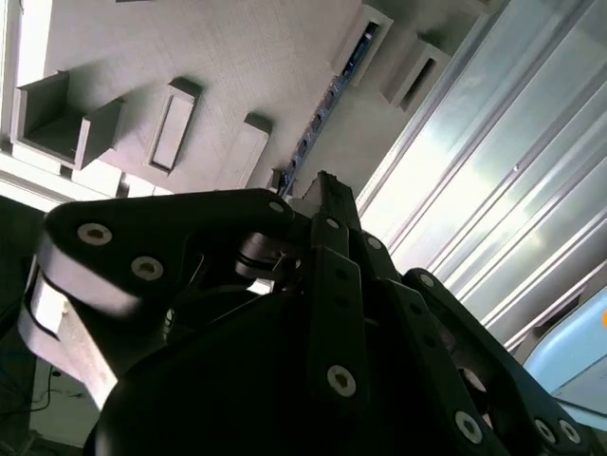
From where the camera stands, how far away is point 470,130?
23.8 centimetres

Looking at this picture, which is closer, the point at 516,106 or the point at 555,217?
the point at 516,106

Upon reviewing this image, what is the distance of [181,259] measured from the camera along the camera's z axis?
82 millimetres

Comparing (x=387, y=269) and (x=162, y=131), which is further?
(x=162, y=131)

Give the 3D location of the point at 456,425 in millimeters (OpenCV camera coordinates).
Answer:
(27, 35, 66)

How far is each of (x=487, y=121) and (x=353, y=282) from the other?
19.0cm

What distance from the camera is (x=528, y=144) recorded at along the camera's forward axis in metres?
0.242

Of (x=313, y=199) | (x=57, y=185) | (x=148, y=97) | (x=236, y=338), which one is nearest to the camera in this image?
(x=236, y=338)

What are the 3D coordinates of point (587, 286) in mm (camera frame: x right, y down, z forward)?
(224, 48, 292)

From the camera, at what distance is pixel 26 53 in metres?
0.221

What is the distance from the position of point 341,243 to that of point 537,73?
18.8 cm

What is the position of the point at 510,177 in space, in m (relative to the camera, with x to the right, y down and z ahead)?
(0.142, -0.033, 0.254)

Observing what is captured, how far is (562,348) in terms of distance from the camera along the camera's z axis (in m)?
0.284

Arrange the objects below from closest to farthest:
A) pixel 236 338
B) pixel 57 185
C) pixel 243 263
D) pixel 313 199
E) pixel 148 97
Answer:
pixel 236 338 < pixel 243 263 < pixel 313 199 < pixel 148 97 < pixel 57 185

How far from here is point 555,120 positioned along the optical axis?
233 millimetres

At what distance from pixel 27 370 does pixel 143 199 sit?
192.3 centimetres

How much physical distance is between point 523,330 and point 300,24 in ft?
1.023

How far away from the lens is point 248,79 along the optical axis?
219mm

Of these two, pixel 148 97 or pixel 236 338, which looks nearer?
pixel 236 338

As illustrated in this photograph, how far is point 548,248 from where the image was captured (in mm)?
285

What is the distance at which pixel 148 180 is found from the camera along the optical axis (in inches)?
10.13

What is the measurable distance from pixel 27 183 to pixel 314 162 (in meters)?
0.209

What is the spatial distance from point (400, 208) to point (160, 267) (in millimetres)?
218
